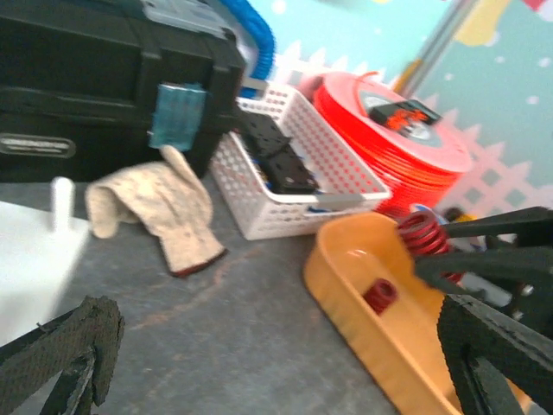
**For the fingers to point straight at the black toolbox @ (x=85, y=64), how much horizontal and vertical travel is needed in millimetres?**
left 169 millimetres / up 62 millimetres

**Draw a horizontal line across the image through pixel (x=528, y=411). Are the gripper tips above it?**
yep

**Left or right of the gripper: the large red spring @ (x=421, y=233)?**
right

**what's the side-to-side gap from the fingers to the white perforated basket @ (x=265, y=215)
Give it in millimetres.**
left 21 millimetres

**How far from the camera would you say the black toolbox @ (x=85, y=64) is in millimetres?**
~281 millimetres

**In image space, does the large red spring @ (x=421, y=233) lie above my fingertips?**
yep

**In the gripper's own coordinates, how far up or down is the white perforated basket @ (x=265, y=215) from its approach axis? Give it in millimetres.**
down 95 millimetres

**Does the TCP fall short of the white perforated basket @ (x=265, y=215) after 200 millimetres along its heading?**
yep

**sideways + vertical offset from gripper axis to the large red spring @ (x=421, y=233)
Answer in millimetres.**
right 94 millimetres / down 42 millimetres

